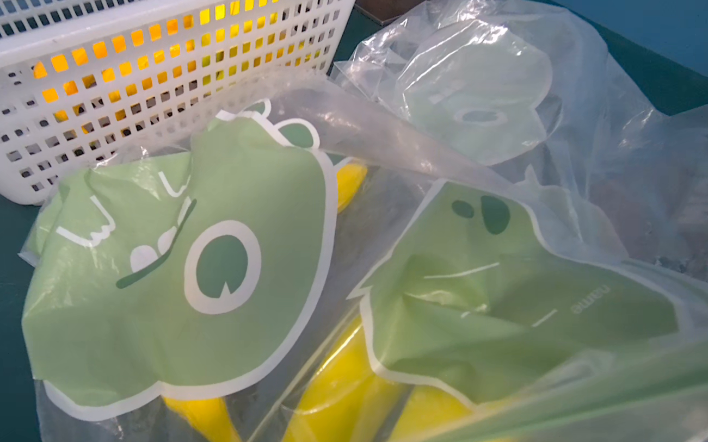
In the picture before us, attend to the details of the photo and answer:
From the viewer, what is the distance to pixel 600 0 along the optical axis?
509mm

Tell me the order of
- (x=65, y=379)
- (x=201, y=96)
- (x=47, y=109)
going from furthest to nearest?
1. (x=201, y=96)
2. (x=47, y=109)
3. (x=65, y=379)

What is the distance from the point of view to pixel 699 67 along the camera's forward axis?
1.523 feet

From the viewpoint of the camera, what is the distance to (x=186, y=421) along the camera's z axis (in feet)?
0.496

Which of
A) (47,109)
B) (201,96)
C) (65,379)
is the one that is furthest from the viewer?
(201,96)

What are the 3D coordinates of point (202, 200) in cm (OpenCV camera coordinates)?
(-7.7, -0.9, 17.7)

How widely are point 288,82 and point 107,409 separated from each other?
9.31 inches

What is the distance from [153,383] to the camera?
0.149 meters

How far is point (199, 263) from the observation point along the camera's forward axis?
0.166 m

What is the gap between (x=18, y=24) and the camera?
12.44 inches

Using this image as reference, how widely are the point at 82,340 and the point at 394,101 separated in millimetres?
255

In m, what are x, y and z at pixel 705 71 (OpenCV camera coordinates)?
(0.368, -0.144, 0.460)

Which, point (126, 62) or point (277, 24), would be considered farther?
point (277, 24)

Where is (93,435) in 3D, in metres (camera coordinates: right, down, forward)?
(-0.121, 0.093, 0.146)

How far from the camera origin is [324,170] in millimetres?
182

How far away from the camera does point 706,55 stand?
463mm

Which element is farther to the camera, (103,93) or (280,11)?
(280,11)

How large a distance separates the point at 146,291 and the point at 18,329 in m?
0.082

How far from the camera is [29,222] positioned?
0.687 ft

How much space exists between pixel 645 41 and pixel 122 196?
57.9cm

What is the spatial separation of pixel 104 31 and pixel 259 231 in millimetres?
120

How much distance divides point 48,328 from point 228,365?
90mm

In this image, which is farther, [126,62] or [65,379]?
[126,62]
